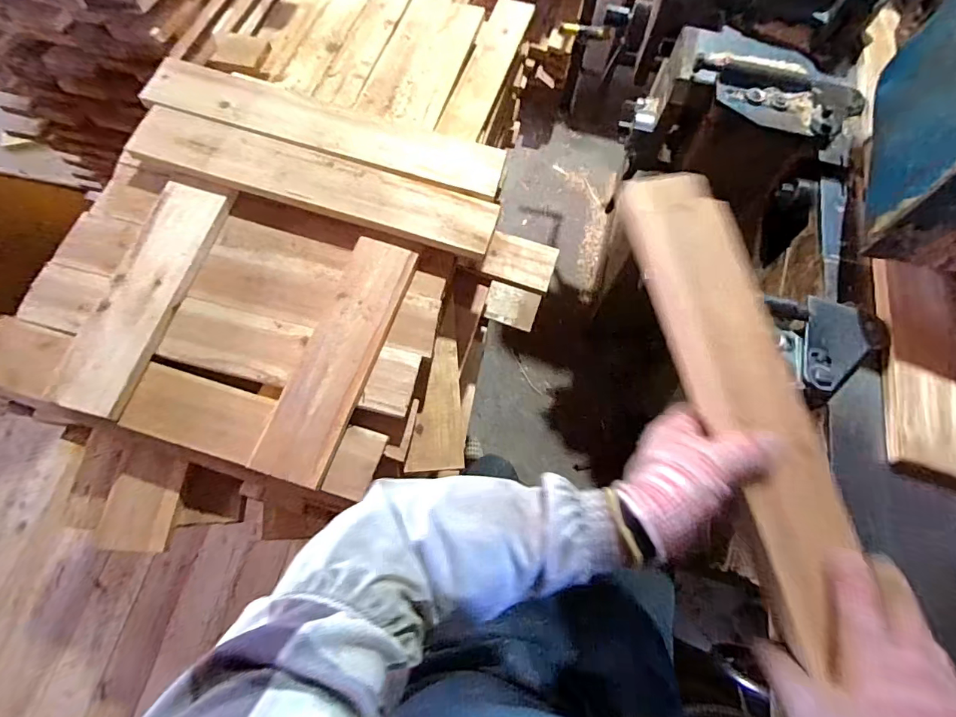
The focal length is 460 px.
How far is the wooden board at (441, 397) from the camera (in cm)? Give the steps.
Endpoints: (453, 340), (420, 475)
Actual span ≈ 19.5 cm
Span in pixels = √((453 − 420)² + (475 − 340)²) = 139 px
Depth = focal length × actual span ÷ span in pixels = 460 × 19.5 ÷ 139 = 64.5 cm
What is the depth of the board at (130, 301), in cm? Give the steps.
Endpoints: (201, 189), (76, 411)
Actual span ≈ 31.5 cm
Span in pixels = √((201 − 76)² + (411 − 189)²) = 255 px
Depth = focal length × actual span ÷ span in pixels = 460 × 31.5 ÷ 255 = 56.8 cm
